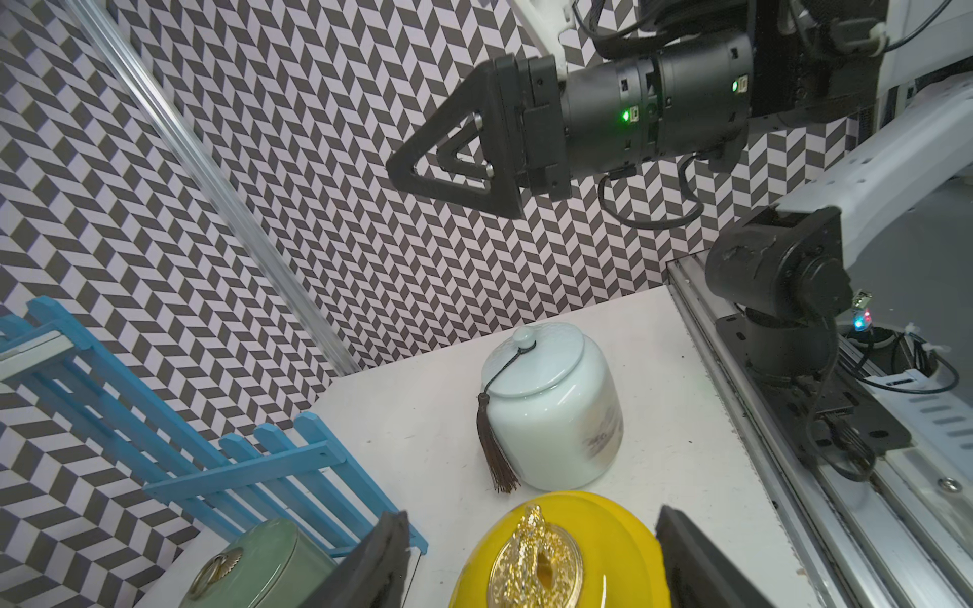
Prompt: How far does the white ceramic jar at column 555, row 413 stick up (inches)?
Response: 4.8 in

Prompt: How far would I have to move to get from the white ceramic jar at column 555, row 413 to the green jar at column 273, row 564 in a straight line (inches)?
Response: 8.9 in

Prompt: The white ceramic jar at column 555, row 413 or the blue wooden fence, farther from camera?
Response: The blue wooden fence

